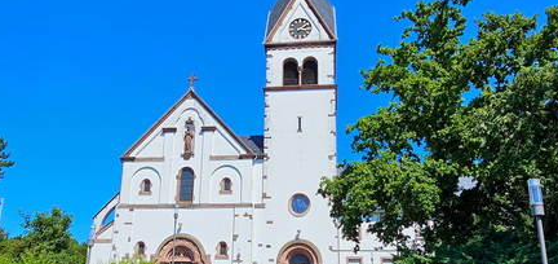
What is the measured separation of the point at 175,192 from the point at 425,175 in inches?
743

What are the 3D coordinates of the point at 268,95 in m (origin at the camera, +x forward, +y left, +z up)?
(33.94, 0.67, 2.26)

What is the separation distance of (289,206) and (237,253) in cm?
392

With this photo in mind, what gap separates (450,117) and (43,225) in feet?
85.2

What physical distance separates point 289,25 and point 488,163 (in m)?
22.9

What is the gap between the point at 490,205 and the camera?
1799cm

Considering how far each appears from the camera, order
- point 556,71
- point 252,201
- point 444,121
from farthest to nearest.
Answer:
point 252,201, point 444,121, point 556,71

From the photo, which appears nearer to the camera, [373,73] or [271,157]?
[373,73]

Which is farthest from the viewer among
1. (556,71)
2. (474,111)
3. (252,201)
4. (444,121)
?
(252,201)

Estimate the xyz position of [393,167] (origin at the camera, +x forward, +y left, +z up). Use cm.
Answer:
(1715, -355, -110)

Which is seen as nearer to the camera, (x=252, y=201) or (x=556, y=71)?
(x=556, y=71)

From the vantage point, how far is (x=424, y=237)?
62.3ft

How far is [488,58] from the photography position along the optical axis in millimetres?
17243

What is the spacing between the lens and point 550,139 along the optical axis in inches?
534

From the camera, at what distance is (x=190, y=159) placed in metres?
32.8

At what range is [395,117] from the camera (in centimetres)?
1849

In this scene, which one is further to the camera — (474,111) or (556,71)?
(474,111)

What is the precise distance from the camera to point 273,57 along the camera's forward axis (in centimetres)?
3486

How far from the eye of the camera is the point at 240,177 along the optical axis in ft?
105

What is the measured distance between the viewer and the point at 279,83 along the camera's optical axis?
3424cm

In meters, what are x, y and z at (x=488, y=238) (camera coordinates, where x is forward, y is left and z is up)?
(15.32, -5.82, -2.96)

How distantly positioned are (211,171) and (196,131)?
269 centimetres

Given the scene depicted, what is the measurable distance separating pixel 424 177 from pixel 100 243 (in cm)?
2286
